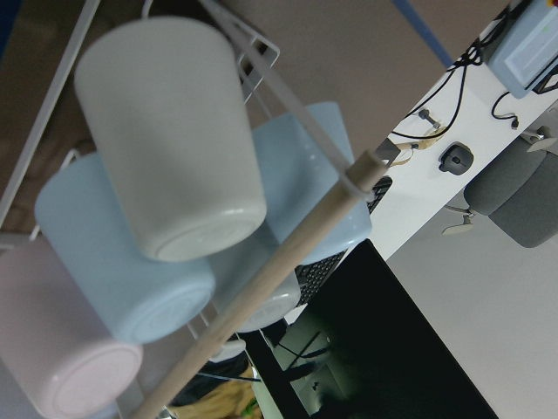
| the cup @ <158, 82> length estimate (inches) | 4.0 |
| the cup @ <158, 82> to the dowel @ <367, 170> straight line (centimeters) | 9.2 |
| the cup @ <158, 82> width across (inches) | 2.5 |
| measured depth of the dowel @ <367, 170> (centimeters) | 17.1 |
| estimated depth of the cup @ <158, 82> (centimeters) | 15.9 |
